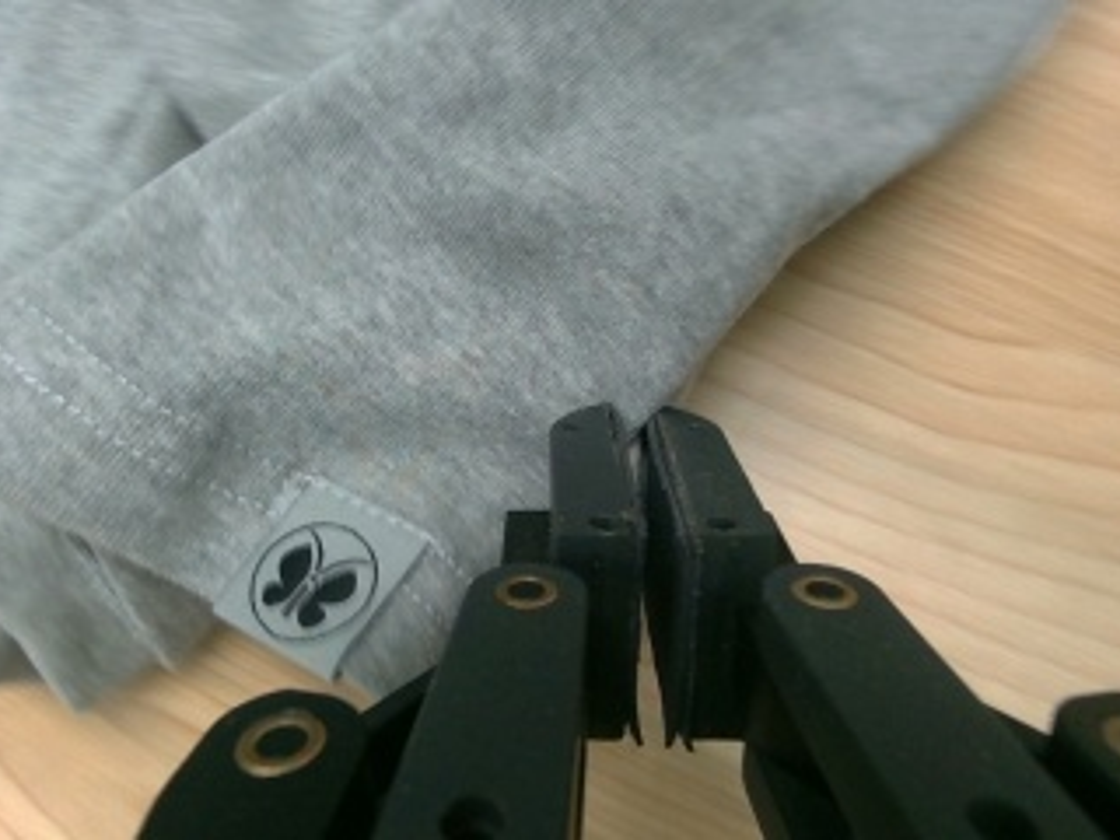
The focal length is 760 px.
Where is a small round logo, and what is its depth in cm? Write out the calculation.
Position in the image: (313, 582)
Edges: (253, 610), (372, 551)
Span in the image = sqrt((372 - 253)^2 + (610 - 551)^2) = 133 px
True span: about 1.7 cm
Depth = focal length * true span / span in the image = 760 * 1.7 / 133 = 9.7 cm
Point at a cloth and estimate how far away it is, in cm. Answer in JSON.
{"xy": [313, 330], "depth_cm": 11.3}
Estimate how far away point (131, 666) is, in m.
0.107
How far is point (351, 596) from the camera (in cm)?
9.7
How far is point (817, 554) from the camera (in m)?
0.124
